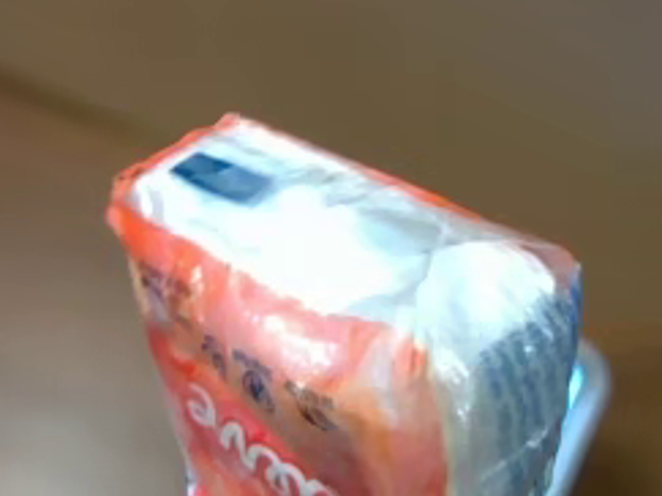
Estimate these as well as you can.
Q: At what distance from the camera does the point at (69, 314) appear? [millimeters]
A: 582
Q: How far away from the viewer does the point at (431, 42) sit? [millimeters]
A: 451
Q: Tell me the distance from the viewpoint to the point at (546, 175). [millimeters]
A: 476
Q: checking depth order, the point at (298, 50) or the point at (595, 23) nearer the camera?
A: point at (595, 23)
